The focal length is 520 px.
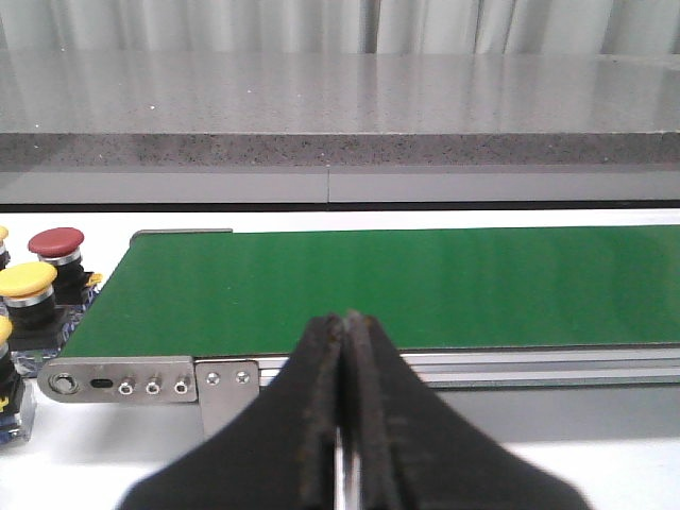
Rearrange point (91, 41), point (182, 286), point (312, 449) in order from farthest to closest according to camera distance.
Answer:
point (91, 41)
point (182, 286)
point (312, 449)

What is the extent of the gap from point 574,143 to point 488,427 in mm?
393

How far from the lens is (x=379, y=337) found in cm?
10.1

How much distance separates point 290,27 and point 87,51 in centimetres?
39.2

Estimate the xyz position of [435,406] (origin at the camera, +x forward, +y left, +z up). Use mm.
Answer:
(76, -14, -25)

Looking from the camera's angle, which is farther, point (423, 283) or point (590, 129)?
point (590, 129)

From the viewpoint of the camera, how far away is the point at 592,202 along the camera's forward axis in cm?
65.1

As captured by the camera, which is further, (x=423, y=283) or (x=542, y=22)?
(x=542, y=22)

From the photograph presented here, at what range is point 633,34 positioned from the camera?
1.127 meters

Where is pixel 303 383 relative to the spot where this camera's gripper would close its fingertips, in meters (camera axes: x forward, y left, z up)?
(-0.034, 0.005, 0.010)

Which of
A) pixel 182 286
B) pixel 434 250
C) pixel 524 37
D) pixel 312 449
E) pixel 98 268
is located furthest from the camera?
pixel 524 37

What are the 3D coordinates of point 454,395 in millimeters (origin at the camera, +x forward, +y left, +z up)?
(361, -78, -111)

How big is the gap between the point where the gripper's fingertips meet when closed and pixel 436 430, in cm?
5.0

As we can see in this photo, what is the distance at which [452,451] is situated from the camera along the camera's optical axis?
63 millimetres

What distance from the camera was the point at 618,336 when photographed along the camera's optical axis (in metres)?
0.306

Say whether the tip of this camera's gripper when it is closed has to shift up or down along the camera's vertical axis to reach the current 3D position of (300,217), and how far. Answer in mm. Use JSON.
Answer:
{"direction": "up", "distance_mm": 52}

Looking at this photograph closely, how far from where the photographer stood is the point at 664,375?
12.14 inches

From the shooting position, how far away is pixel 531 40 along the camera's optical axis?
109.8 centimetres

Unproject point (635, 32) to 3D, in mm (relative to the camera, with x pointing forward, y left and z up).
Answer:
(1124, -627, 427)

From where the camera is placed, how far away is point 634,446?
1.075 ft

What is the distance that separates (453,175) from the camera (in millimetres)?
624

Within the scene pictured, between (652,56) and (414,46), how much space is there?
1.617ft

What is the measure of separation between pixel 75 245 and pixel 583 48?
1.074 m

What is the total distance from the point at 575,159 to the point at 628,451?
0.380 metres

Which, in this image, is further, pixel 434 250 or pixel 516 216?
pixel 516 216

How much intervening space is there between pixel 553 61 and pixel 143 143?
2.670 feet

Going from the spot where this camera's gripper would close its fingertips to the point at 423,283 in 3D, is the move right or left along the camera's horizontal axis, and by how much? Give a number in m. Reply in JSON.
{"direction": "right", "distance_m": 0.057}
